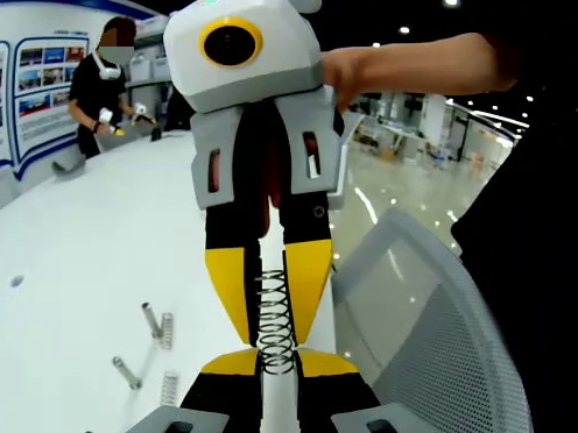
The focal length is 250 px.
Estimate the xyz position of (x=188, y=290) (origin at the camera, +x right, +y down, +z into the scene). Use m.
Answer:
(-0.154, 0.112, 0.344)

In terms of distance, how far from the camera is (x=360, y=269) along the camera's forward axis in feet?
1.248

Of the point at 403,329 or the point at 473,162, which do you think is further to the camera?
the point at 473,162

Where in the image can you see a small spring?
(275, 316)

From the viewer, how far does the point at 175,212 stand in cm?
55.3

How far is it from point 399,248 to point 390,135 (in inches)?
218.17

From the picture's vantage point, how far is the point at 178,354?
245mm

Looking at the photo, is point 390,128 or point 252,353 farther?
point 390,128

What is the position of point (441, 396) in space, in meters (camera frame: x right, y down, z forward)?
(0.157, 0.173, 0.162)

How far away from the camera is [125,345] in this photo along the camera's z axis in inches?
9.19

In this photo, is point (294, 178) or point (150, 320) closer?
point (294, 178)

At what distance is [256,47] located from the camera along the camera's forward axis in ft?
0.287

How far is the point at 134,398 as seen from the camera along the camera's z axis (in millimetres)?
175

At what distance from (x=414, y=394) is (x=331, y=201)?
243 millimetres

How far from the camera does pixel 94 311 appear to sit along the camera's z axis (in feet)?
0.861

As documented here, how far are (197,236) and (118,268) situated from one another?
0.571ft

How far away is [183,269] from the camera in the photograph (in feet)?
1.257

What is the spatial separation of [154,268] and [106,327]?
14.3cm
